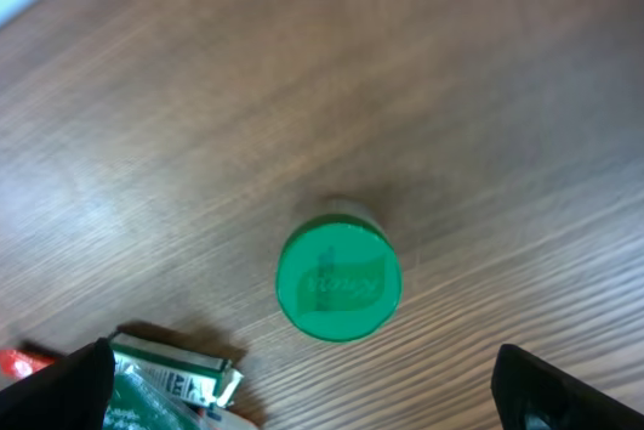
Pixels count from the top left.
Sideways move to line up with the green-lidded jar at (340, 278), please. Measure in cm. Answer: Right 1.8cm
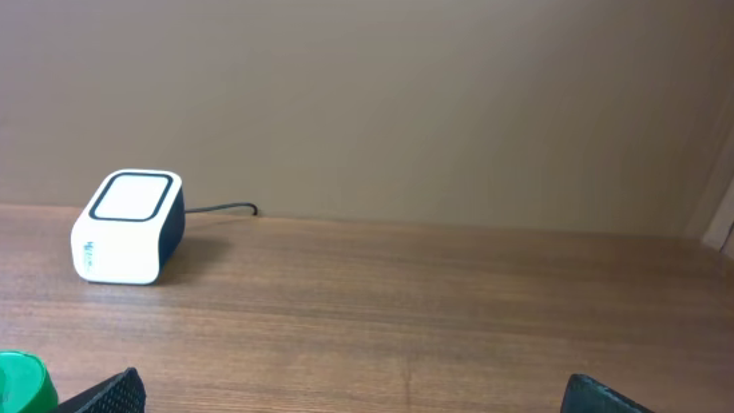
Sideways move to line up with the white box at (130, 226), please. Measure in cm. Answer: Left 23.1cm
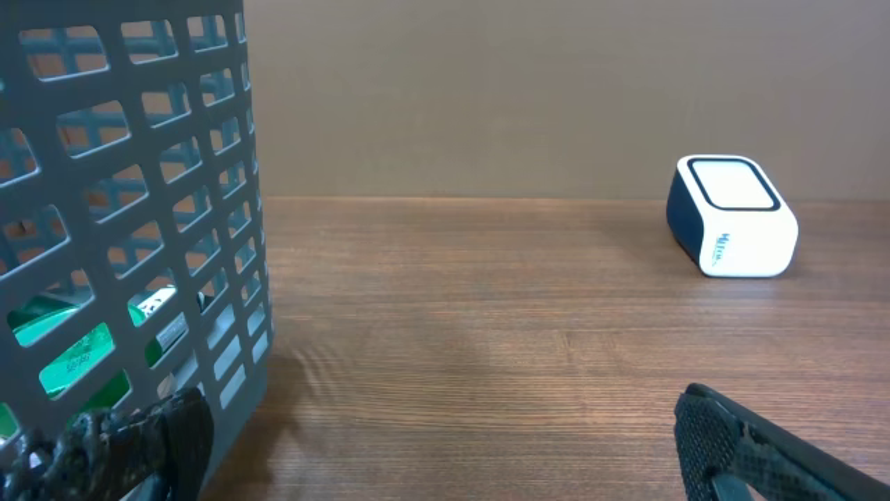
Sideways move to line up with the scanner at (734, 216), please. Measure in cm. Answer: Right 27.3cm
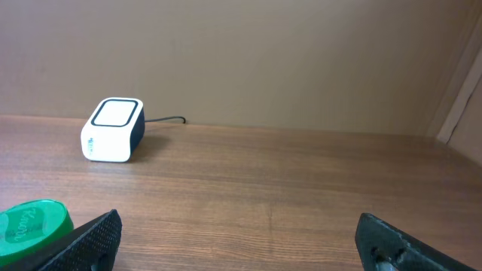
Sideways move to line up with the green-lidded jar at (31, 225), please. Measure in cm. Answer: Left 18.1cm
